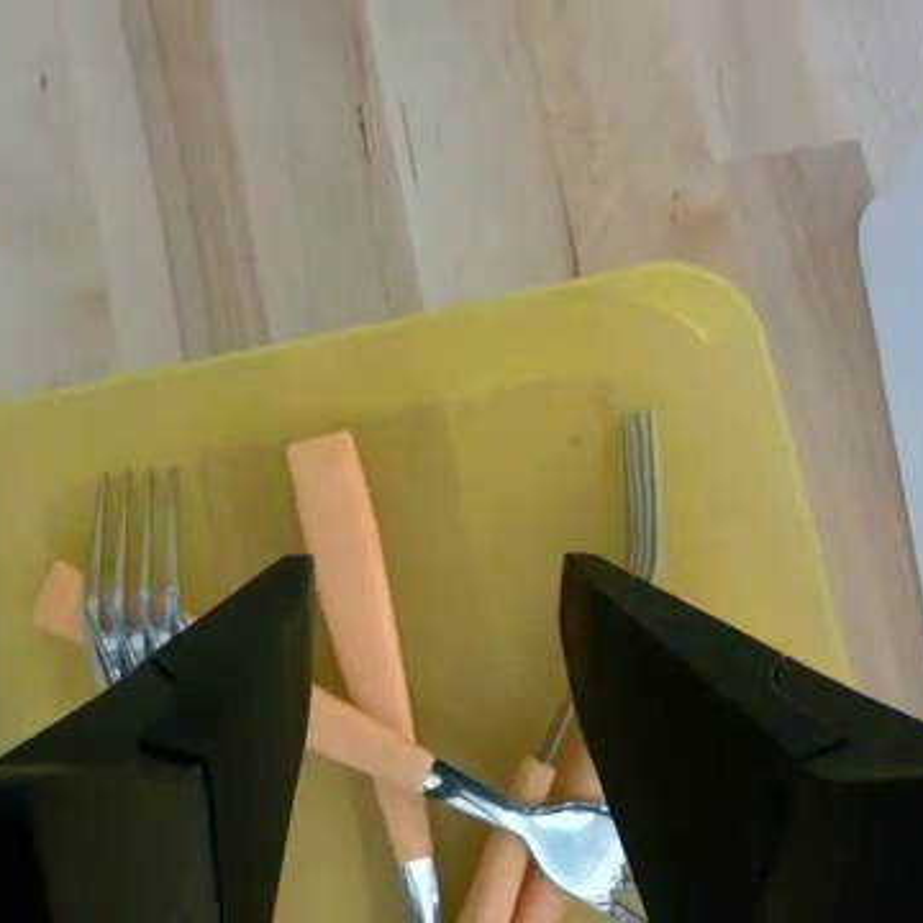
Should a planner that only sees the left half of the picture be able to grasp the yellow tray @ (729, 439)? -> no
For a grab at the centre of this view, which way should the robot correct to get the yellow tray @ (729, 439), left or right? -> right
